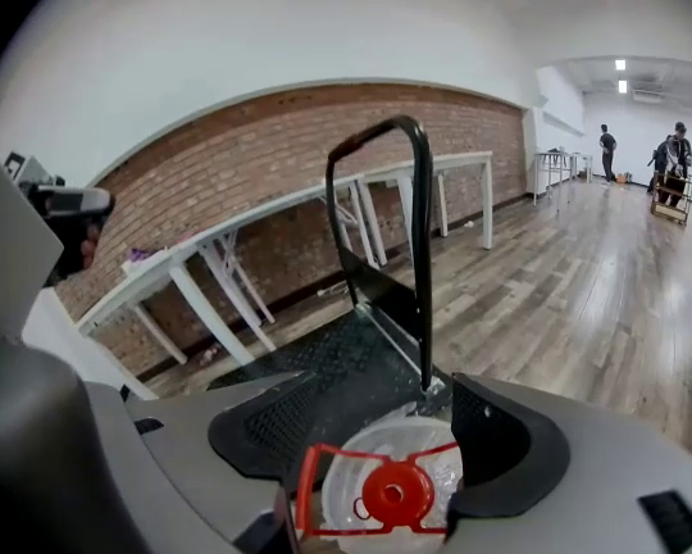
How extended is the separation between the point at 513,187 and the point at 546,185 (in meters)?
0.92

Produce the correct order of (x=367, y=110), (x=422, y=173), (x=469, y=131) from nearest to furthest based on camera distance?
(x=422, y=173) → (x=367, y=110) → (x=469, y=131)

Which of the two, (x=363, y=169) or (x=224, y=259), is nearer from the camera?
(x=224, y=259)

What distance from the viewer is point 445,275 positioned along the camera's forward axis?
1197 millimetres

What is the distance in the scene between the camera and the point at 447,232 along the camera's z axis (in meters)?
1.78

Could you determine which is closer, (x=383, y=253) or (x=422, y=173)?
(x=422, y=173)

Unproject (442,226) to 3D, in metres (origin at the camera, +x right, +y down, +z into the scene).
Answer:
(0.917, -0.499, 1.686)

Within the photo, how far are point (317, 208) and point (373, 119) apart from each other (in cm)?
78.7

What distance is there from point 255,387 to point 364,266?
446 millimetres

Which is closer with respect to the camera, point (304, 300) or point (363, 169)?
point (363, 169)

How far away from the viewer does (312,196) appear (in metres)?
0.78

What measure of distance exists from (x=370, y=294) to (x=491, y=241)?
130.8cm

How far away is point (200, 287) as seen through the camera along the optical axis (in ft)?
4.04

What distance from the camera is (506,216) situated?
1.75 m

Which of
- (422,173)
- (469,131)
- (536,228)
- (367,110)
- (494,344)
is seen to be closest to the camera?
(422,173)

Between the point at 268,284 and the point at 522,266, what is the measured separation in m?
1.79

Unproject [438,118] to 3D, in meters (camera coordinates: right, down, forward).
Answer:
(0.769, -1.439, 1.333)

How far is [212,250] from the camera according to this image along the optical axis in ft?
3.70

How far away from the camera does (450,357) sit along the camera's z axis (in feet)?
2.29

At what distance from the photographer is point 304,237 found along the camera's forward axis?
4.502 ft

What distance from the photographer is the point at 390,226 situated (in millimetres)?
1563

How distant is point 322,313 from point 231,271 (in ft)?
2.01

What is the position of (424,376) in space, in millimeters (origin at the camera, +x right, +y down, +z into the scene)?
(185, 242, 409)
